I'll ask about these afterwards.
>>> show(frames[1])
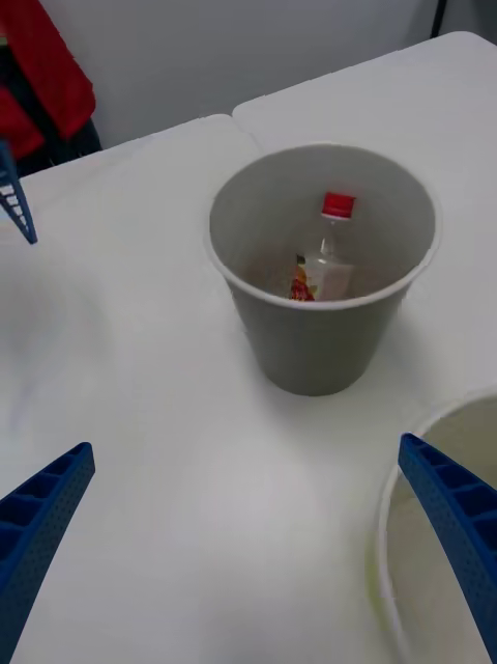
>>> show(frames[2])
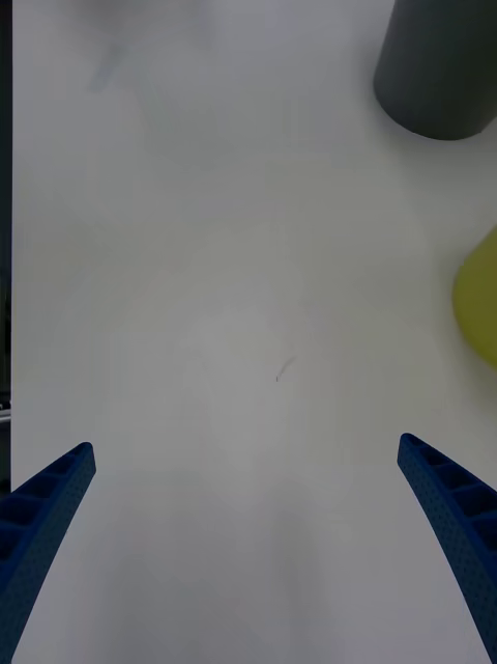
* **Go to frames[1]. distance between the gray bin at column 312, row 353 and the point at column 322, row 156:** 8.0 inches
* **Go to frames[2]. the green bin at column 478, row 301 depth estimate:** 14.5 inches
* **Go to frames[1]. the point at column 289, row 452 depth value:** 18.8 inches
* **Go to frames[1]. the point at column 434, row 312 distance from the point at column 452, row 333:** 1.5 inches
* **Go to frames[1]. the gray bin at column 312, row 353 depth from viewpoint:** 15.5 inches
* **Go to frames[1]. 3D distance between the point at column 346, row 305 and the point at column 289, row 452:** 9.2 inches
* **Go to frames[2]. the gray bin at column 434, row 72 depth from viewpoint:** 16.1 inches
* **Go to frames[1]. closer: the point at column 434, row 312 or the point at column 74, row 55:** the point at column 434, row 312
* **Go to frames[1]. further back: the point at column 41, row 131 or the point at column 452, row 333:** the point at column 41, row 131
